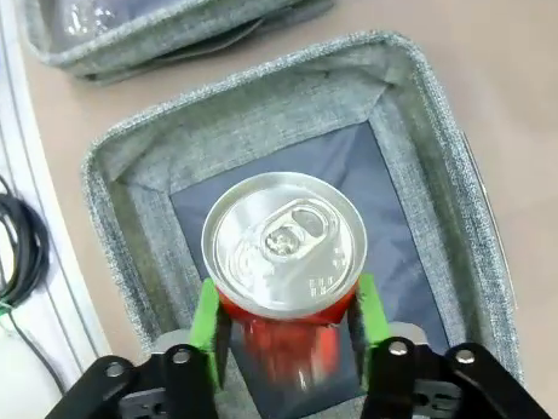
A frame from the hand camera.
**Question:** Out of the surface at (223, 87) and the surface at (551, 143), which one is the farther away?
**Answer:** surface at (551, 143)

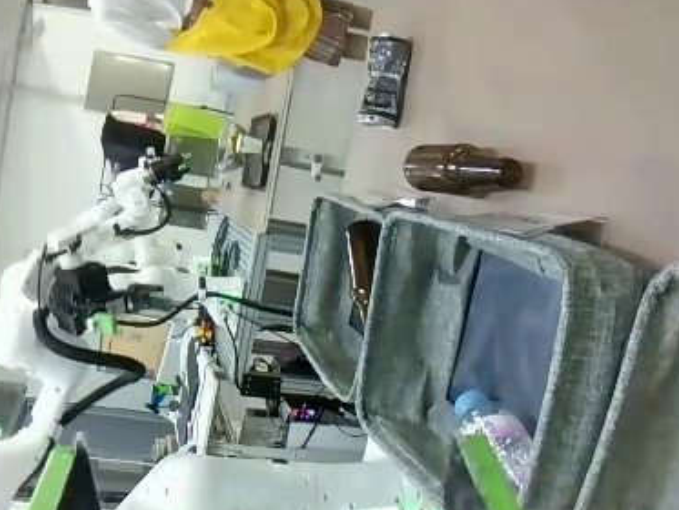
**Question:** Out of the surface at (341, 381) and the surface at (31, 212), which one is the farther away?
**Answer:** surface at (31, 212)

